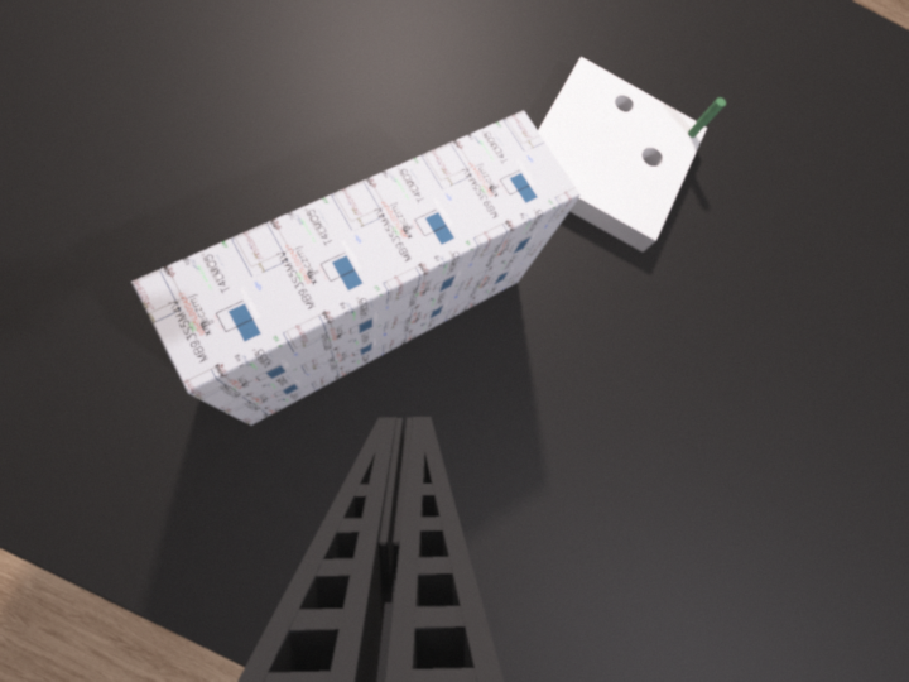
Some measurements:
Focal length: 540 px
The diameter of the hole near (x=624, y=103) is 1.9 centimetres.
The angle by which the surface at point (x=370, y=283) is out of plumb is 90 deg.
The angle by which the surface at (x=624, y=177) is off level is 0 deg.
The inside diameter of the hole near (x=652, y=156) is 2.0 centimetres.
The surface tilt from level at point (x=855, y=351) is 0 deg.
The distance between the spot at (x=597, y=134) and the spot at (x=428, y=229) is 25.4 centimetres.
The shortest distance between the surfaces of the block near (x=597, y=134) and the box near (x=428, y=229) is 5.2 centimetres.
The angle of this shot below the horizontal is 73 deg.
